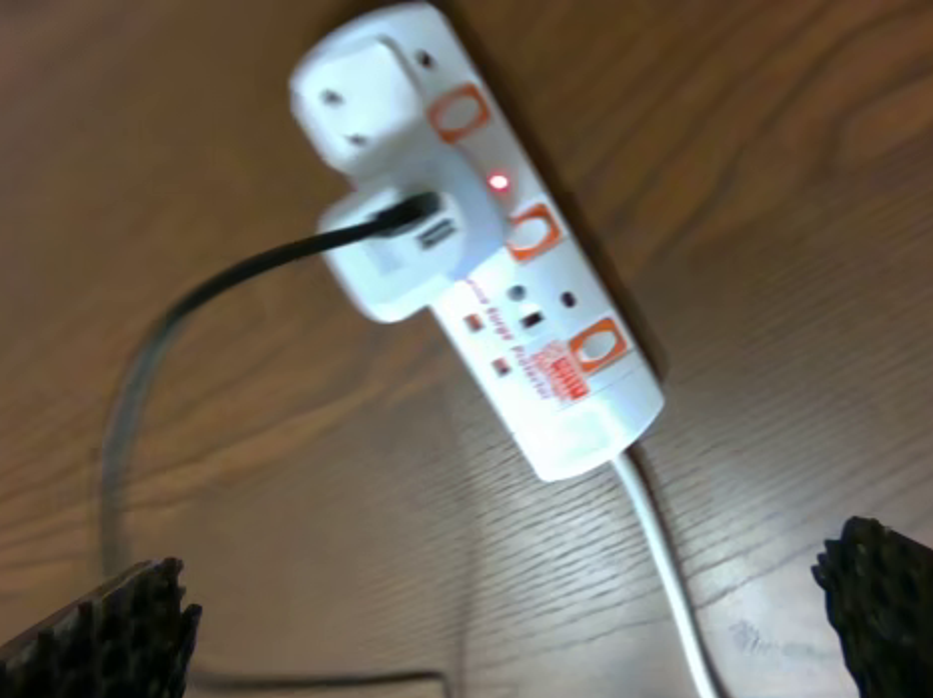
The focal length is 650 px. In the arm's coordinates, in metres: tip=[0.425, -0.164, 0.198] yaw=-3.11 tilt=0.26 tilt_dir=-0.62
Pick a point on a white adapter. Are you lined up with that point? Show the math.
White adapter: pixel (391, 97)
Where the gripper would land: (577, 325)
Offset right in the image ≈ -0.074 m
Offset up in the image ≈ 0.089 m
Image right, in the arm's axes = (cos(yaw), sin(yaw)) = (cos(-3.11), sin(-3.11)) = (-1.000, -0.032)
Image up, in the arm's axes = (-sin(yaw), cos(yaw)) = (0.032, -1.000)
Move = offset right × image right + offset up × image up = -0.074 × (-1.000, -0.032) + 0.089 × (0.032, -1.000) = (0.077, -0.087) m
Goal = tip + move = (0.425, -0.164) + (0.077, -0.087) = (0.502, -0.251) m
Distance to move = √(0.077² + (-0.087)²) = 0.116 m
Lined up (within 0.02 m)? 0.116 ≥ 0.02, so no
